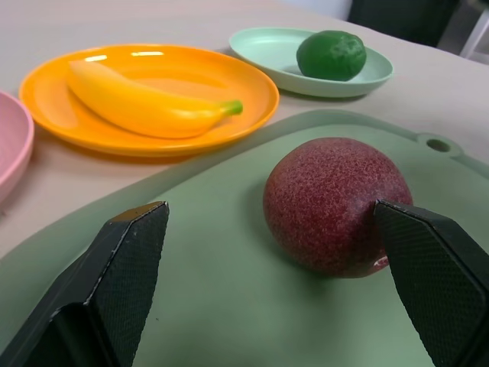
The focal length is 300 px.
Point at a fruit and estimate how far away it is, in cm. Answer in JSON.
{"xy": [336, 203], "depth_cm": 11.3}
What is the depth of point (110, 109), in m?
0.22
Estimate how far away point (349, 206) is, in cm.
11.2
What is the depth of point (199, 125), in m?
0.22
